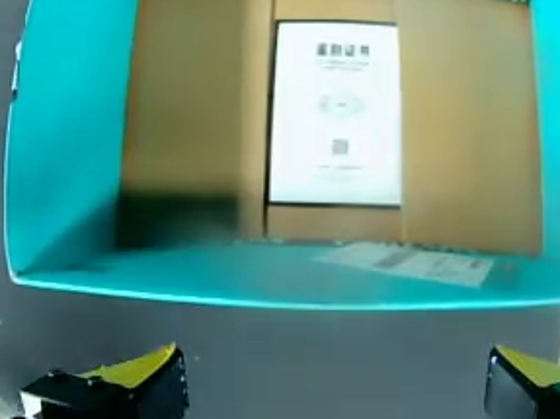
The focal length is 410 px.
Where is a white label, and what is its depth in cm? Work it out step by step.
Position in the image: (334, 152)
Edge pixels: (272, 114), (400, 114)
Size in the image = 400 - 272 = 128 px
Real size: about 11.1 cm
Distance from the camera = focal length * real size / size in the image = 410 * 11.1 / 128 = 35.6 cm
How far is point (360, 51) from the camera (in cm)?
34.6
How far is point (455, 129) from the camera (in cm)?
34.6
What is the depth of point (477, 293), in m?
0.21
